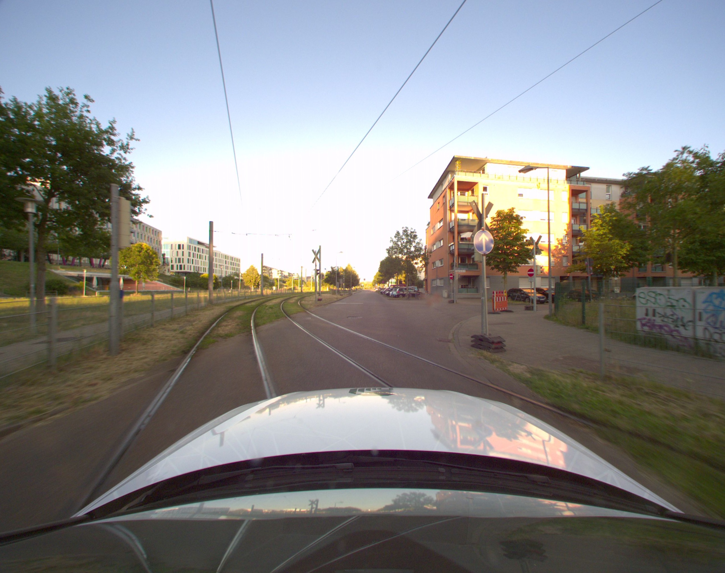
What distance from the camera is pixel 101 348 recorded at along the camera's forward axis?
5.93 metres

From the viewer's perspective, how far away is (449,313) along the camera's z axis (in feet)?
50.9

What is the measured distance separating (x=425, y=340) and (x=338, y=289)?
151 feet

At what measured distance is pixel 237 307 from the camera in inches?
719

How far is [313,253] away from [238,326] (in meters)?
14.1

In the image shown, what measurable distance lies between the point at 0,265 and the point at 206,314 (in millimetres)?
62402

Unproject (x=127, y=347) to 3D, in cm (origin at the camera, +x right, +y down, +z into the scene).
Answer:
(-575, 147, 651)

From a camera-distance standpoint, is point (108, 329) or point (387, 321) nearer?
point (108, 329)

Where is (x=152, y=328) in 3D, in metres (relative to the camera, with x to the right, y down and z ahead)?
(-7.08, 1.43, 8.91)

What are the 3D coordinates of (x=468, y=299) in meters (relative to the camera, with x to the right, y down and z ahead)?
(11.08, 1.61, 29.90)

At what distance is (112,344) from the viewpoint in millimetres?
6508

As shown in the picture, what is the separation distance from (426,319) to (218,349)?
892cm

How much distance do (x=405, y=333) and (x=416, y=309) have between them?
937cm

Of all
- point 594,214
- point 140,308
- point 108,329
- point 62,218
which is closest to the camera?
point 108,329

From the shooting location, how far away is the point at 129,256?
4533 cm

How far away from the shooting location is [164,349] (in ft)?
21.1

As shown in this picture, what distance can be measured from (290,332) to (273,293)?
126 ft

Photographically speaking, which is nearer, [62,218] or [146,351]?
[146,351]

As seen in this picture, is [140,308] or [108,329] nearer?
[108,329]

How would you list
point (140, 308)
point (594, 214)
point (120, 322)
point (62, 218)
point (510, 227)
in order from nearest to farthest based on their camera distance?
point (120, 322)
point (140, 308)
point (62, 218)
point (510, 227)
point (594, 214)

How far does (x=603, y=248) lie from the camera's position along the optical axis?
1219 inches

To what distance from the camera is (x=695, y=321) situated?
5.85m

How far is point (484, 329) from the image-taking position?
962 centimetres
